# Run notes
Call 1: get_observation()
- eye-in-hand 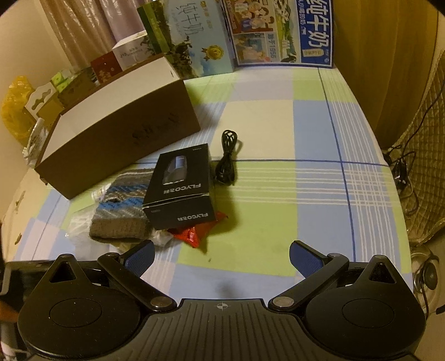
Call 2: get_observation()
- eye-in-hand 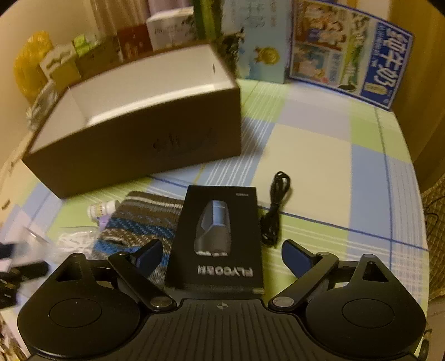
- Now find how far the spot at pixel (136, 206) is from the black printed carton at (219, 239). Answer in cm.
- 11.7 centimeters.
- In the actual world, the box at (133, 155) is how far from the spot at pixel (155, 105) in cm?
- 8.1 centimeters.
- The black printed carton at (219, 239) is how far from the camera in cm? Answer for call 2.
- 18.3 centimeters.
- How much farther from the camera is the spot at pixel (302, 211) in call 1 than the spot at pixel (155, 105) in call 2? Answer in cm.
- 6.5 centimeters.
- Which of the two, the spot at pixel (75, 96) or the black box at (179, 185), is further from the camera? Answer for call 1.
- The spot at pixel (75, 96).
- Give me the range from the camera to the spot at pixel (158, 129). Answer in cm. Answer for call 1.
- 34.7 centimeters.
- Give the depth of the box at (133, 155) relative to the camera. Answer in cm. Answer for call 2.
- 25.3 centimeters.
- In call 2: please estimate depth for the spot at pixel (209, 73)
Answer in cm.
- 41.1 centimeters.
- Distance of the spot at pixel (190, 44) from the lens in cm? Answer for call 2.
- 34.5 centimeters.
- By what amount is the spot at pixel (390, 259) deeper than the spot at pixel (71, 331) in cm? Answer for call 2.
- 17.2 centimeters.
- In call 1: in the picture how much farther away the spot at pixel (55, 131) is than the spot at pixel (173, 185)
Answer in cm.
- 14.6 centimeters.
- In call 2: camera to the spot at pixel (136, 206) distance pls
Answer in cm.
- 23.5 centimeters.
